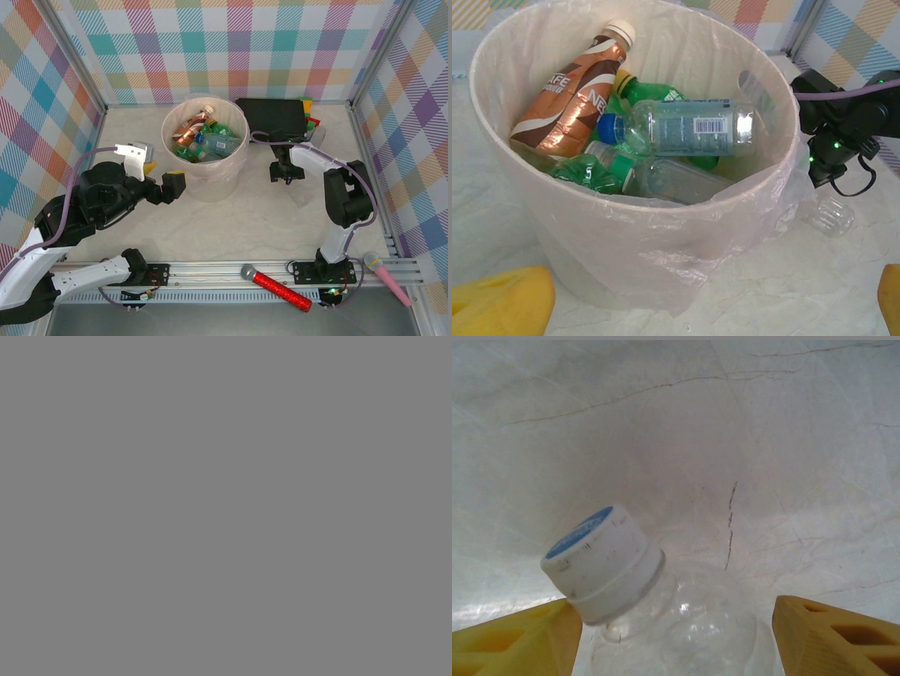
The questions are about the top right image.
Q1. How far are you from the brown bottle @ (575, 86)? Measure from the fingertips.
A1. around 264 millimetres

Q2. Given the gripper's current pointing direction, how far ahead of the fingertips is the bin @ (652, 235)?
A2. around 85 millimetres

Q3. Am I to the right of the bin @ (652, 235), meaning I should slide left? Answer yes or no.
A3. yes

